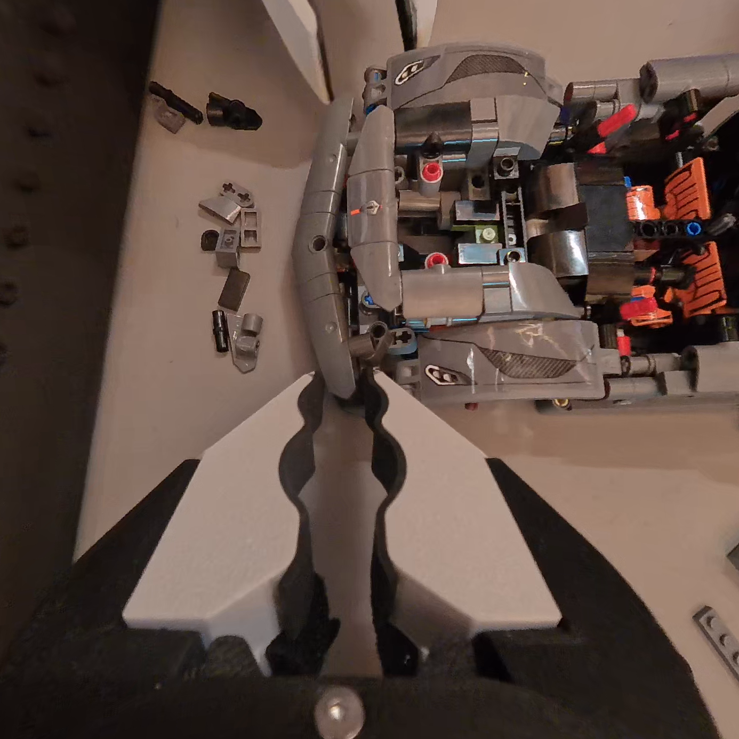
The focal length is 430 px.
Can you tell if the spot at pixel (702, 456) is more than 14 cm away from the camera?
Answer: yes
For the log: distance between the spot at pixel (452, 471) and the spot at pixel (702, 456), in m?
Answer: ~0.155 m
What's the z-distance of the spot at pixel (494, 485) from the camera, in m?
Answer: ~0.087 m
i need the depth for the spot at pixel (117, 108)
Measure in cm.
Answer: ~17.7 cm
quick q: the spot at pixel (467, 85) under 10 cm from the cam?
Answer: no
